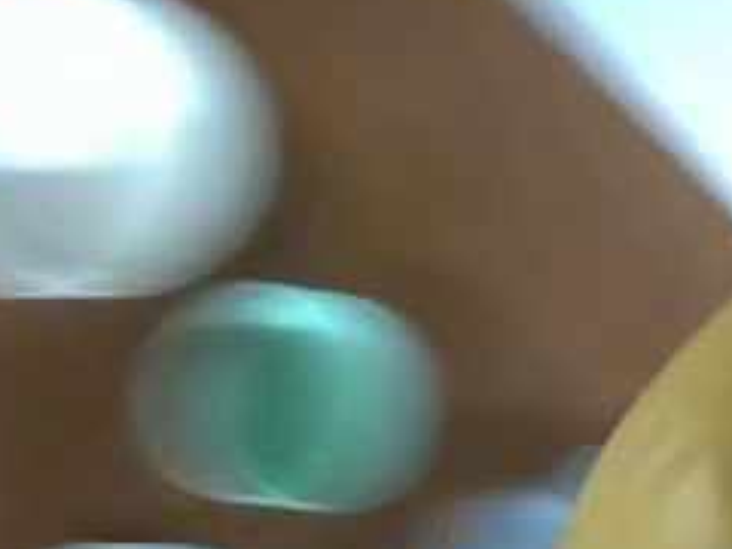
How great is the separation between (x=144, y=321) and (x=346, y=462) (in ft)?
0.347

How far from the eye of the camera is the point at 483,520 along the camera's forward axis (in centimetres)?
46.6

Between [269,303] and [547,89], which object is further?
[547,89]

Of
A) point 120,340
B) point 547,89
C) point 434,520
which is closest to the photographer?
point 120,340

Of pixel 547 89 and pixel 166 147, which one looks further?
pixel 547 89

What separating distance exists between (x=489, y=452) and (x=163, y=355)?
0.519ft

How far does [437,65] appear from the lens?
49.9 cm

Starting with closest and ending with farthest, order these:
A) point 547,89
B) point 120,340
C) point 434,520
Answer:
point 120,340 < point 434,520 < point 547,89

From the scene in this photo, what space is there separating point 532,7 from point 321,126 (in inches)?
5.46

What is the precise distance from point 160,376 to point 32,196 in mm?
86

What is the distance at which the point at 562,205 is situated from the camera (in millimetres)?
512

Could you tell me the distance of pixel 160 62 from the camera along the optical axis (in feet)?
1.455

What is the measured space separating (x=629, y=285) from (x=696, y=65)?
0.121 m

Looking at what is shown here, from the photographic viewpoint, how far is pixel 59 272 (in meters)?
0.420

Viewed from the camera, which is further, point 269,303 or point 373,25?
point 373,25

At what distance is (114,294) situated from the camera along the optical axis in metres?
0.427

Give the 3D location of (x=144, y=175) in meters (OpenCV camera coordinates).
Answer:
(-0.089, -0.041, 0.438)

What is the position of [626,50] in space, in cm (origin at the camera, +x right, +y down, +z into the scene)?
(14.1, -12.2, 52.6)

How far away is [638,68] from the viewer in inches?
20.82

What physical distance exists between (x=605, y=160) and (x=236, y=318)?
21.6cm

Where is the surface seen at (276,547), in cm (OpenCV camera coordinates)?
(-3.7, 11.8, 43.7)

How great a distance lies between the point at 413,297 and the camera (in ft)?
1.563

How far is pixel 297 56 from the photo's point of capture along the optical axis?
0.474 metres
